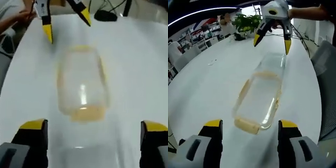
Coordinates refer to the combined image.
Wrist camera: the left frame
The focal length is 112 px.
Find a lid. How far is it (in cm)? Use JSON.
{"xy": [80, 82], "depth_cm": 25.0}
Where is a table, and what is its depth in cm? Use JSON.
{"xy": [167, 65], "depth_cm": 31.1}
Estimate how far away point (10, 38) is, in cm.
52.5
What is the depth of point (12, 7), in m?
0.517
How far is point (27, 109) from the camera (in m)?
0.201
